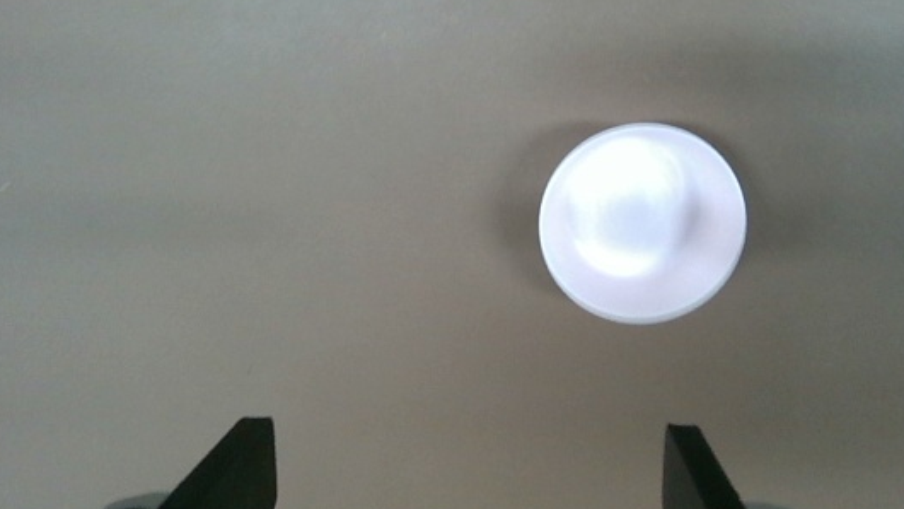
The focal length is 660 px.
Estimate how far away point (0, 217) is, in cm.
44.5
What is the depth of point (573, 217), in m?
0.415
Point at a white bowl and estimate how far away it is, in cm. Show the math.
Position in the image: (640, 228)
Endpoints: (539, 223), (746, 223)
Size in pixels = 746 - 539 = 207 px
True size ≈ 12.4 cm
Depth = focal length × true size / size in pixels = 660 × 12.4 / 207 = 39.5 cm
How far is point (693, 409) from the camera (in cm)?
45.2
